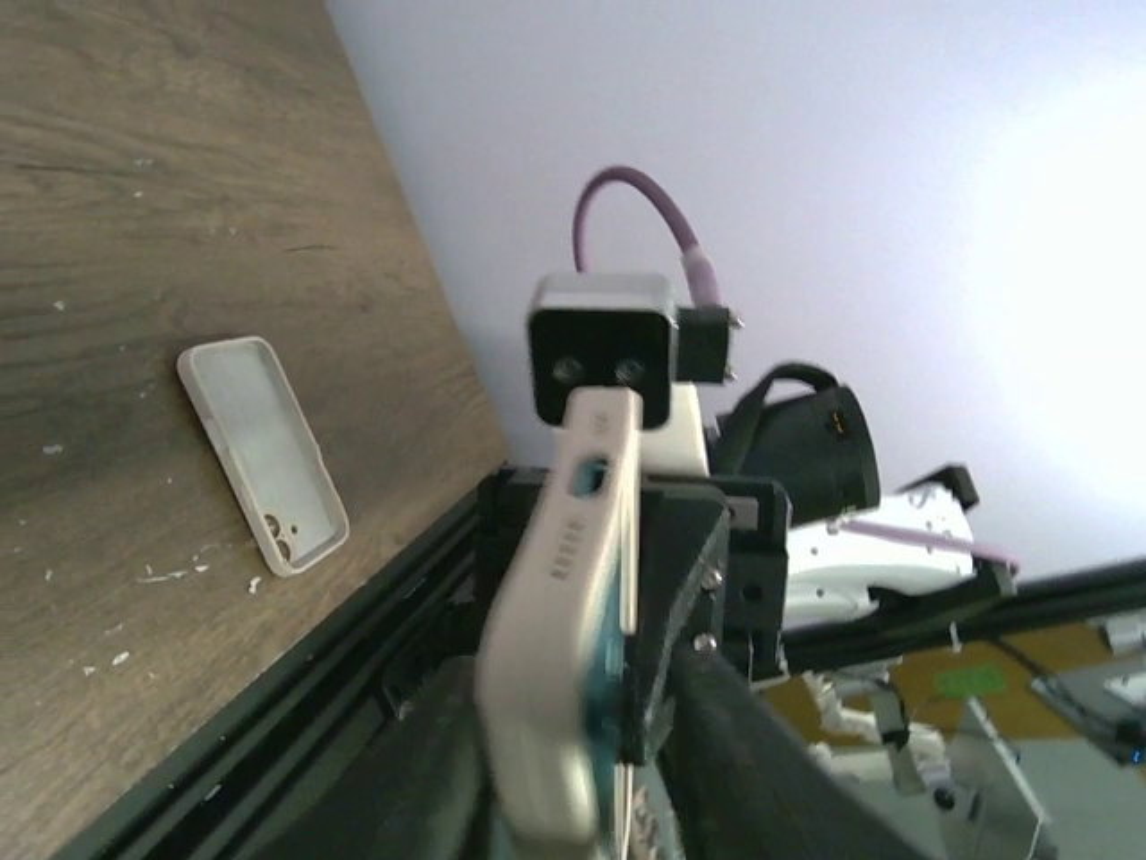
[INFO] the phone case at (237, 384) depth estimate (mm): 444
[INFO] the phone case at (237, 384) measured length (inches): 6.0
